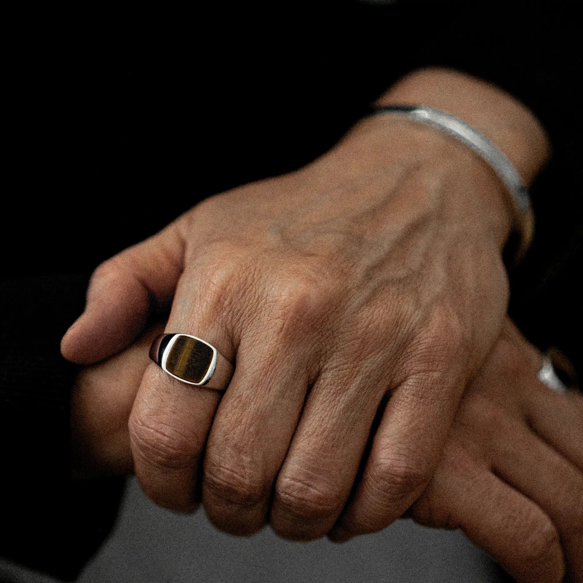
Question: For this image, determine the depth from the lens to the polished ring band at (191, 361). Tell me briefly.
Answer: 0.199 meters.

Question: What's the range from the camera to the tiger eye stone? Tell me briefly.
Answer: Depth: 0.199 meters.

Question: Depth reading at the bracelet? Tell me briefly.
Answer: The camera is 0.260 meters from the bracelet.

